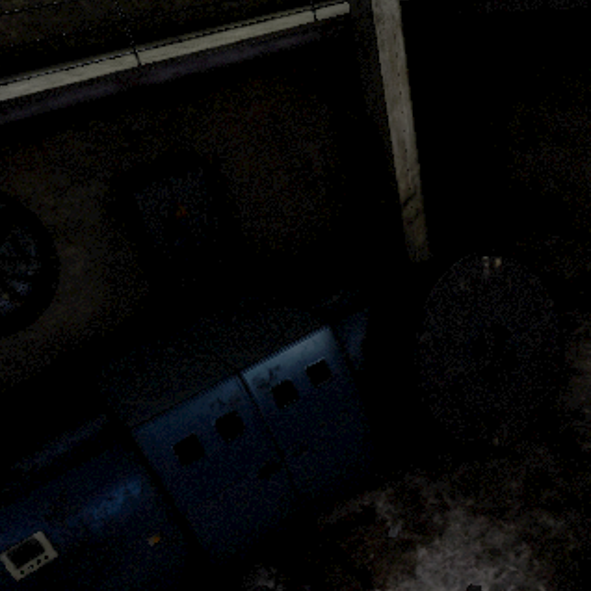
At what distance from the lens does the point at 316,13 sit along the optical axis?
30.3 ft

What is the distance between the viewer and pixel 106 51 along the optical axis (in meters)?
9.64

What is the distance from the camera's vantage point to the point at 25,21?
9.09 metres

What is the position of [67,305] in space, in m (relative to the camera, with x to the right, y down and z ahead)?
(-3.45, 0.28, 10.15)

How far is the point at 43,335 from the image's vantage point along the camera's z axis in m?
10.1

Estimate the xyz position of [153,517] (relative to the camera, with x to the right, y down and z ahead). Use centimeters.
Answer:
(-123, 198, 525)

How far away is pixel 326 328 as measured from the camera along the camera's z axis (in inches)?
237

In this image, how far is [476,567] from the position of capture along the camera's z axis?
505 centimetres

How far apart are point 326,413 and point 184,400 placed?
4.51 ft

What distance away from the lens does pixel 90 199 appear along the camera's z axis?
9971mm

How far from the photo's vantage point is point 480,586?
485 centimetres

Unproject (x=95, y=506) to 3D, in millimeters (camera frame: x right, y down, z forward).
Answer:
(-1646, 1797, 5095)

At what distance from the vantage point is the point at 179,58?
762 centimetres
